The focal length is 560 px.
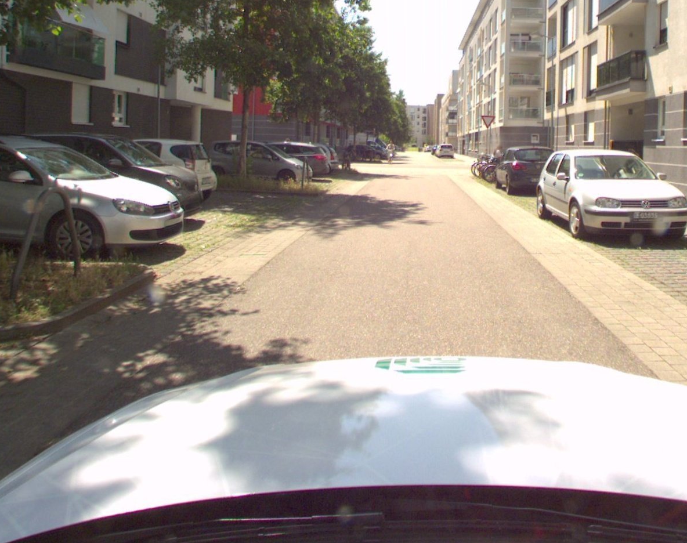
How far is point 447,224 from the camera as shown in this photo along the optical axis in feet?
34.2

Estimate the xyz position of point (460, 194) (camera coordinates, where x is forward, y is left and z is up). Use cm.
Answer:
(1620, -349, 219)

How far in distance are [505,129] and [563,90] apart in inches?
792

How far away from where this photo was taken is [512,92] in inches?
1830

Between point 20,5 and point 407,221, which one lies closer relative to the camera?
point 20,5

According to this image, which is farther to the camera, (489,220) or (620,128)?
(620,128)

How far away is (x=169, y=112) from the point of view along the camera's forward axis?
80.6 ft

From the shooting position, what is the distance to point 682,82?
13.9m

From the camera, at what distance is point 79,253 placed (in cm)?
737

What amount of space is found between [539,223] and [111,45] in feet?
53.4

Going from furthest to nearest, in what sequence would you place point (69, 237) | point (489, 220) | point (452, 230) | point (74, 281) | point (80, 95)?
point (80, 95) > point (489, 220) > point (452, 230) > point (69, 237) > point (74, 281)

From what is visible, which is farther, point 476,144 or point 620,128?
point 476,144

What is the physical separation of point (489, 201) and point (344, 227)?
555 centimetres

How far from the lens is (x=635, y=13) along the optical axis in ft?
56.4

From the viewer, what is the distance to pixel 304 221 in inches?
439

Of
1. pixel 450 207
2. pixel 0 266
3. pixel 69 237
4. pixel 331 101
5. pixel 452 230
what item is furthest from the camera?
pixel 331 101

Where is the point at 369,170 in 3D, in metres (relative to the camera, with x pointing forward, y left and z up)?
(31.03, -1.54, 5.49)

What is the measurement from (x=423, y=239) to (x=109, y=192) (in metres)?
4.47

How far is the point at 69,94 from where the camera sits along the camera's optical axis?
17.7 m

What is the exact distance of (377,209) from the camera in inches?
516

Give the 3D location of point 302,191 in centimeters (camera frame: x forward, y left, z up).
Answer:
(1709, 119, 241)

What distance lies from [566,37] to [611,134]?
30.7 ft

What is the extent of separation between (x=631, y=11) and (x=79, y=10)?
17185 mm
